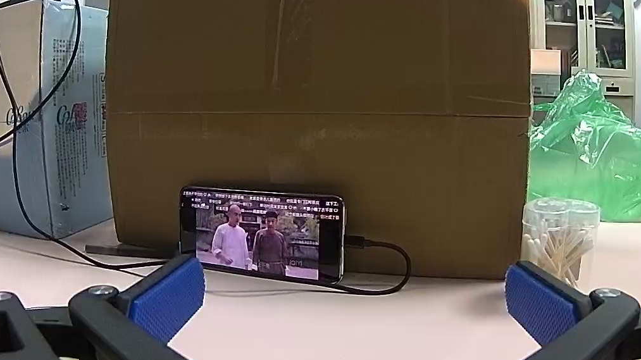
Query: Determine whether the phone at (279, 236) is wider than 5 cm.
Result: Yes.
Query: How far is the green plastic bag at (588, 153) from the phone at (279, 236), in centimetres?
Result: roughly 42.9 cm
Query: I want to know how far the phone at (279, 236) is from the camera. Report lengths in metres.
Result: Maybe 0.401 m.
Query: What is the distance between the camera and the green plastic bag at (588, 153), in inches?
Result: 23.1 in or so.
